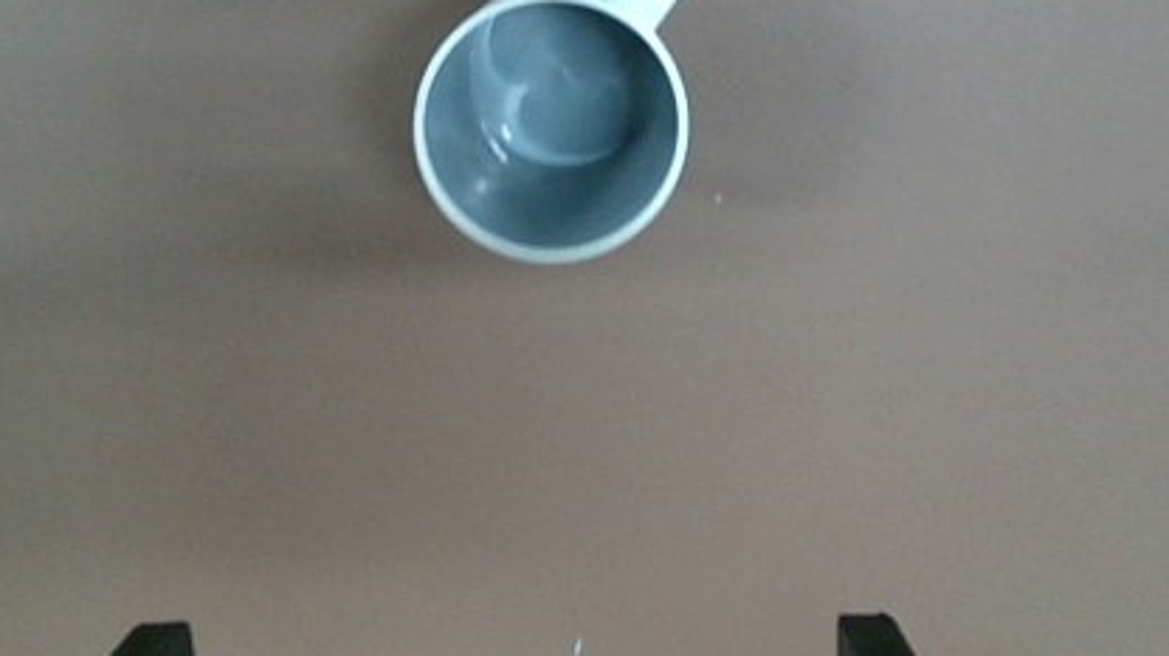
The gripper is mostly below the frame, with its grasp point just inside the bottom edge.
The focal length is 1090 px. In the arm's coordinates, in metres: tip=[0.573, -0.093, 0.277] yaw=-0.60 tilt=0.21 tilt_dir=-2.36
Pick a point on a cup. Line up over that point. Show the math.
Cup: at (553, 122)
Going straight down, the gripper lands at: (574, 236)
Gap right in the image ≈ -0.011 m
Gap up in the image ≈ 0.020 m
Image right, in the arm's axes = (cos(yaw), sin(yaw)) = (cos(-0.60), sin(-0.60)) = (0.825, -0.565)
Image up, in the arm's axes = (-sin(yaw), cos(yaw)) = (0.565, 0.825)
Move = gap right × image right + gap up × image up = -0.011 × (0.825, -0.565) + 0.020 × (0.565, 0.825) = (0.002, 0.023) m
Goal = tip + move = (0.573, -0.093) + (0.002, 0.023) = (0.575, -0.070) m
Length of the move = √(0.002² + 0.023²) = 0.023 m
Already lined up (within 0.02 m)? 0.023 ≥ 0.02, so no
